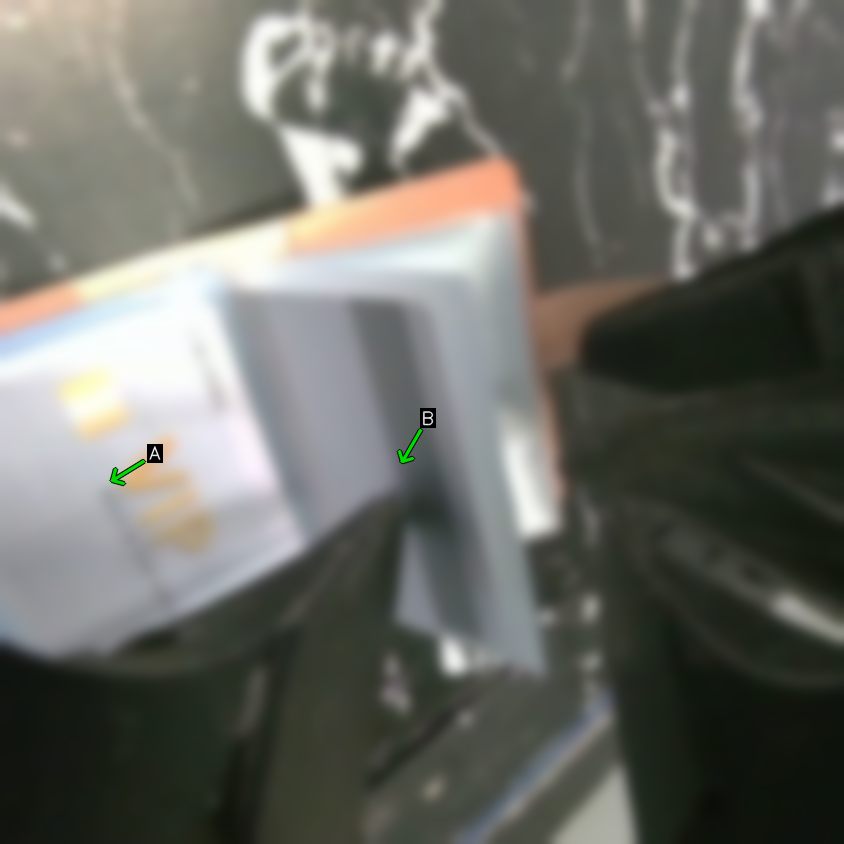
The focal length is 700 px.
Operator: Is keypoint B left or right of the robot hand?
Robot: left
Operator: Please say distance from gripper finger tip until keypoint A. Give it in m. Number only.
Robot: 0.08
